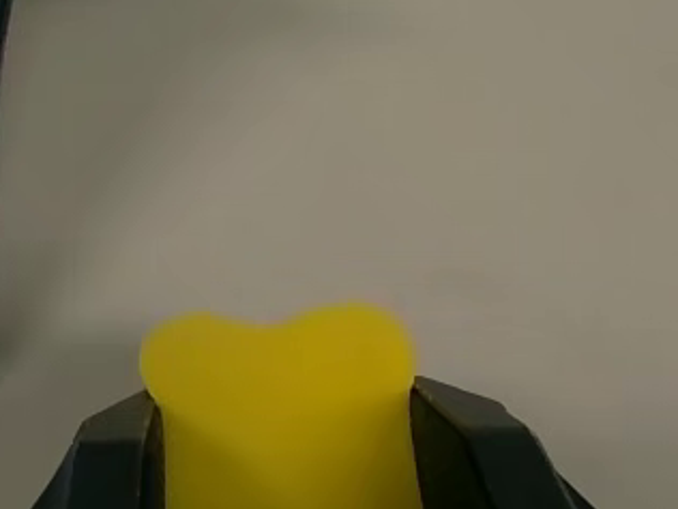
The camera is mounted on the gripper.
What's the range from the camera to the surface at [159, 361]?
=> 3.6 inches
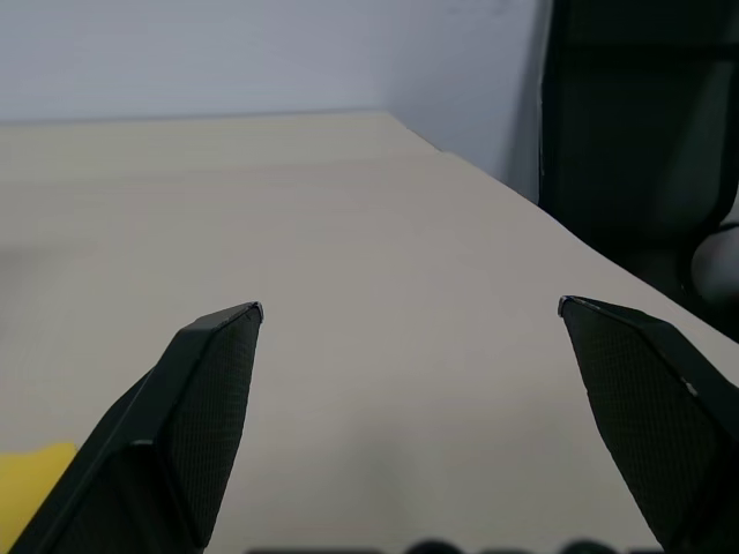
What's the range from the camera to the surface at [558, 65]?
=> 31.1 inches
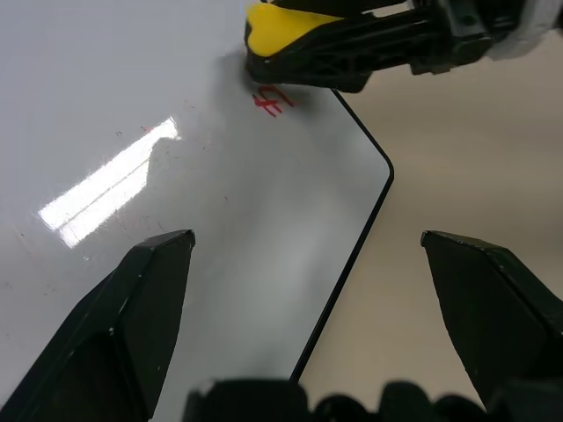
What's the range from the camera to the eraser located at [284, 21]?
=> 6.0 inches
